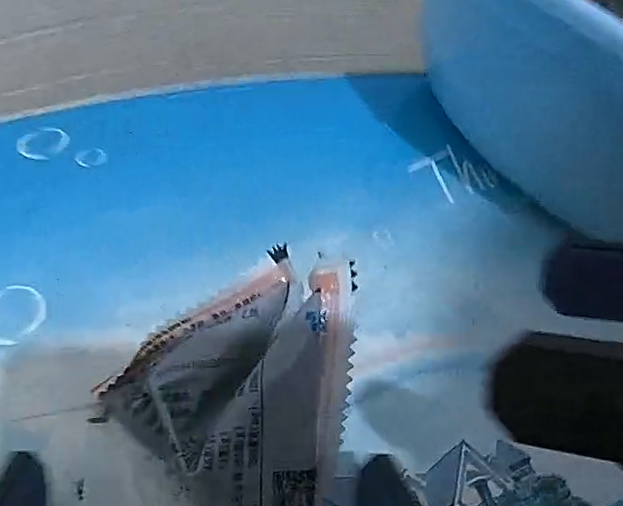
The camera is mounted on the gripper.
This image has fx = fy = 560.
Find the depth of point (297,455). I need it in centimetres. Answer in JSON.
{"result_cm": 11.0}
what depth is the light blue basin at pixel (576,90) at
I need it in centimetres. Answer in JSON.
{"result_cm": 16.4}
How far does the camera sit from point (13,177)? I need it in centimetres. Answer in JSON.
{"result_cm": 18.2}
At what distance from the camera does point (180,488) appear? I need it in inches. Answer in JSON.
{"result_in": 4.8}
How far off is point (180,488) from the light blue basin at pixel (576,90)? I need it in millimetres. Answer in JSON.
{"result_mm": 168}
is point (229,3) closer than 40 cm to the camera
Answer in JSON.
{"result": false}
